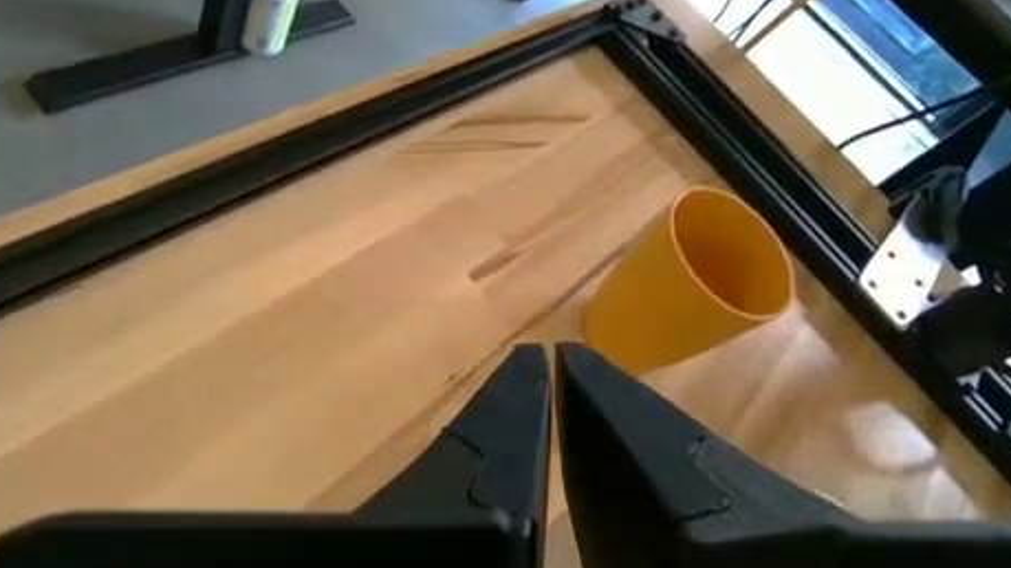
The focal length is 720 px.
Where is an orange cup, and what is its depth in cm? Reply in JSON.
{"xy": [690, 298], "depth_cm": 34.8}
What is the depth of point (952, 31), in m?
0.75
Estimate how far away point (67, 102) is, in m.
1.28
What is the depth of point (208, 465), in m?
0.30
